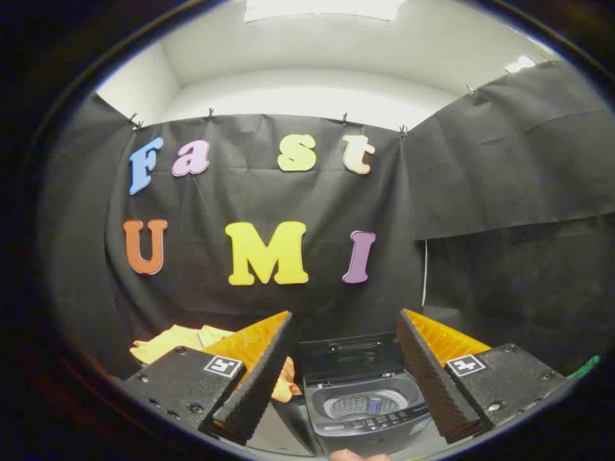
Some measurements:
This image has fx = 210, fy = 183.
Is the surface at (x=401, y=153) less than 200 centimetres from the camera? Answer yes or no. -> Yes
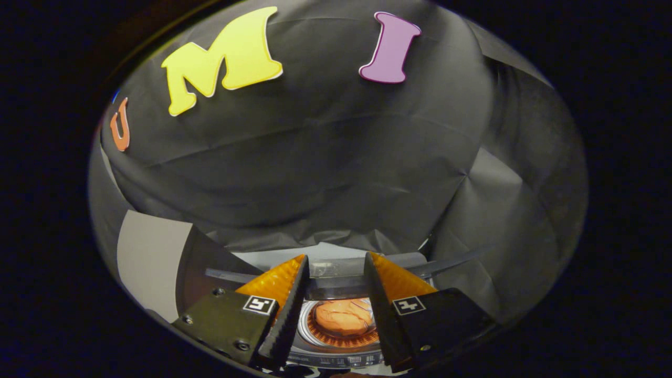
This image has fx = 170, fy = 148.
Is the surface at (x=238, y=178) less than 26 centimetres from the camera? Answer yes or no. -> No
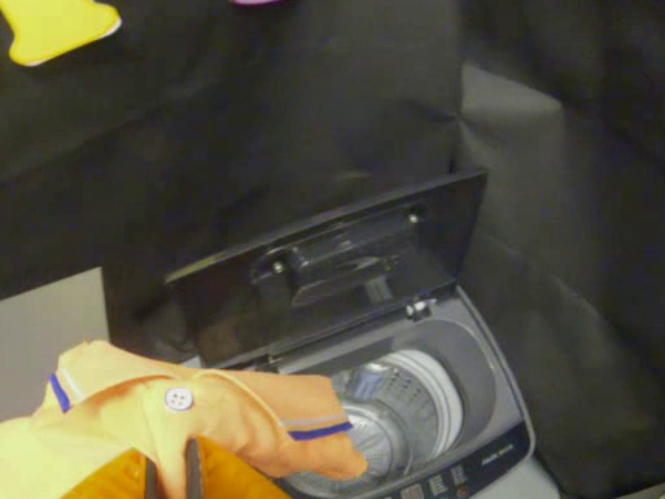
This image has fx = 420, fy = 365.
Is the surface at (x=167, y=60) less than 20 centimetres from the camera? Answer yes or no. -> No
